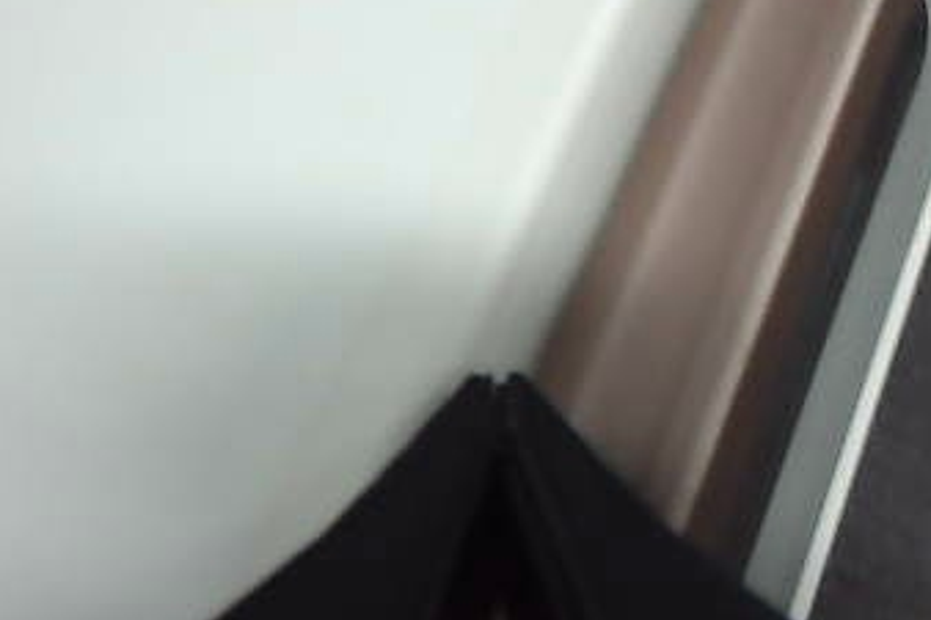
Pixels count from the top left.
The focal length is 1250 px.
[INFO] jaw tip to the cream Toshiba oven located at (227, 53) distance: 3 inches
[INFO] lateral correction for the beige bar handle located at (778, 136): right
[INFO] Aim at the beige bar handle located at (778, 136) image vertical direction: up
[INFO] estimated depth of the beige bar handle located at (778, 136): 6 inches
